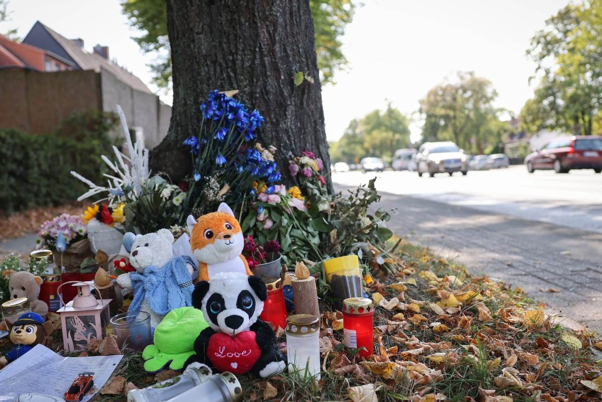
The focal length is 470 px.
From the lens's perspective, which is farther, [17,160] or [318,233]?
[17,160]

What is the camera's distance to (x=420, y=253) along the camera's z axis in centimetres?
449

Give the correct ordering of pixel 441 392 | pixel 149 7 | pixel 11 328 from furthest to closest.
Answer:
pixel 149 7 > pixel 11 328 > pixel 441 392

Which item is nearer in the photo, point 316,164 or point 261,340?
point 261,340

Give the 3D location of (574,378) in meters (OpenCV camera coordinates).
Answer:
(1.23, 0.80, 2.13)

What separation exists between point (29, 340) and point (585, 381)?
274cm

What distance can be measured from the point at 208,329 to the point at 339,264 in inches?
40.8

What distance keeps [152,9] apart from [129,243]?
702 centimetres

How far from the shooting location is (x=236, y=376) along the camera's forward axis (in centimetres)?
209

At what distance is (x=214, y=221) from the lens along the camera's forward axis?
2.41m

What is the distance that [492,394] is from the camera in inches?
76.1

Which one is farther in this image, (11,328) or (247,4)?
(247,4)

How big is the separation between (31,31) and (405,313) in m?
40.7

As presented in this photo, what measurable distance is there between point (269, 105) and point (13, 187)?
26.2ft

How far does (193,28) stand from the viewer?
3.68 metres

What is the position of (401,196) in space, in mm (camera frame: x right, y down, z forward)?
(2861, -137, 13372)

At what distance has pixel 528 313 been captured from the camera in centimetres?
285

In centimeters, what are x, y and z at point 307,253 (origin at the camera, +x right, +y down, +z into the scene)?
(5, 37, 336)

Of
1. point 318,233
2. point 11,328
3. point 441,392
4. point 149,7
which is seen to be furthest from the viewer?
point 149,7

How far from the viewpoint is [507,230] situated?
669cm

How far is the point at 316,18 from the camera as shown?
33.4ft

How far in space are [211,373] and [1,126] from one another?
463 inches

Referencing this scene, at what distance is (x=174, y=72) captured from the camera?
3.92m
